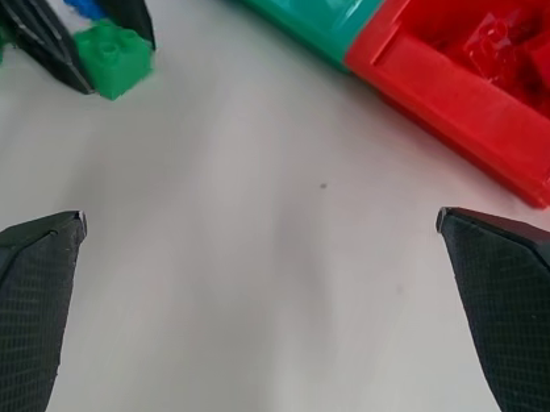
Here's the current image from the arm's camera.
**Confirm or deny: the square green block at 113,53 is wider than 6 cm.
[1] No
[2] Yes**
[1] No

